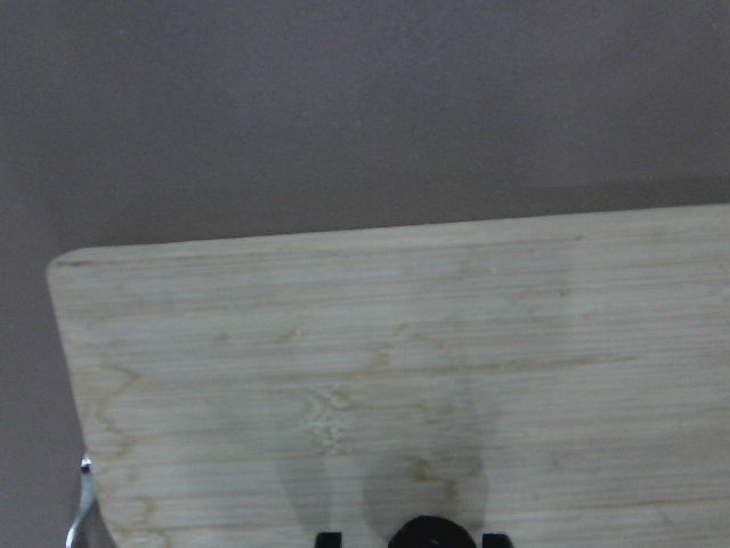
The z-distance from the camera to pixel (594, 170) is 152 millimetres.
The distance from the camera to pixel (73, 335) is 146 millimetres.
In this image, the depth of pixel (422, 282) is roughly 142 millimetres.
